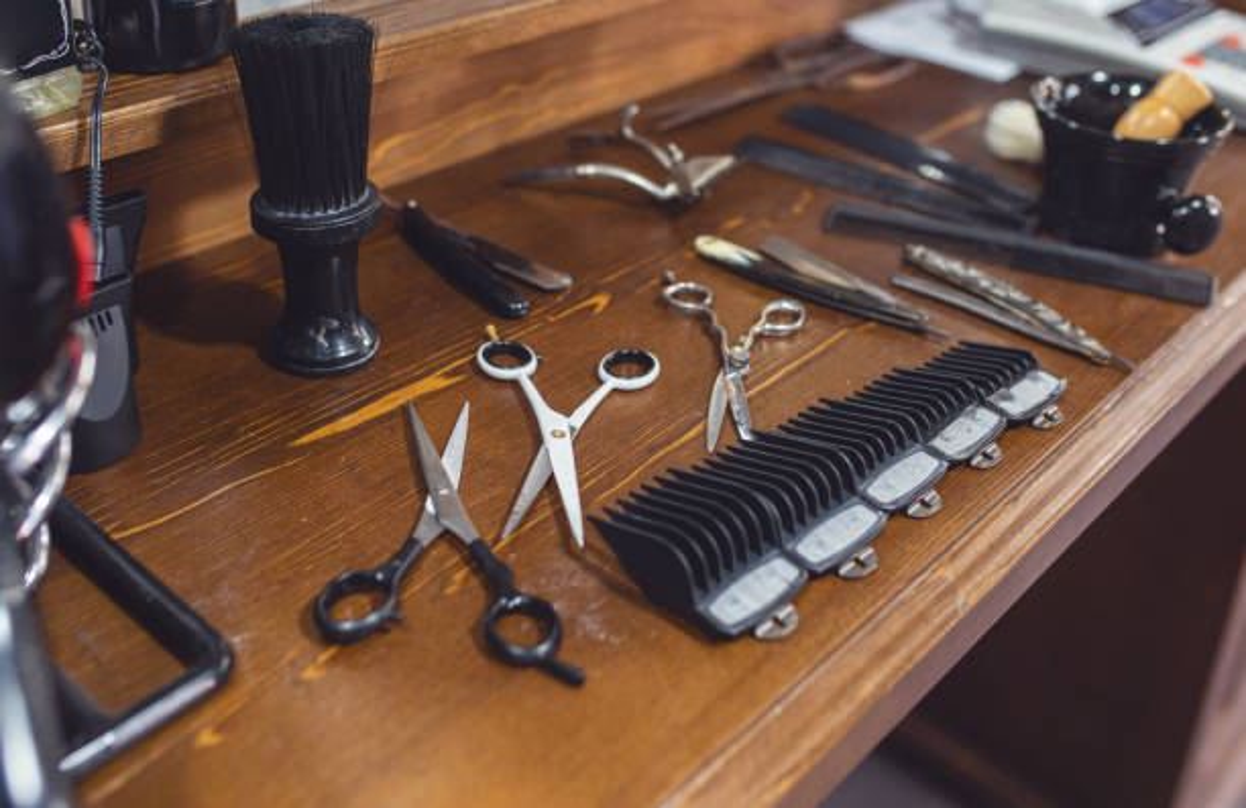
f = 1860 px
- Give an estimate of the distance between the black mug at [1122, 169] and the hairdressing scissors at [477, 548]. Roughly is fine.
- Roughly 0.47 m
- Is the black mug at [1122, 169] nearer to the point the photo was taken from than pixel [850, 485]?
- No
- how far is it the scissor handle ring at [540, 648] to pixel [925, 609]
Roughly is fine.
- Roughly 0.17 m
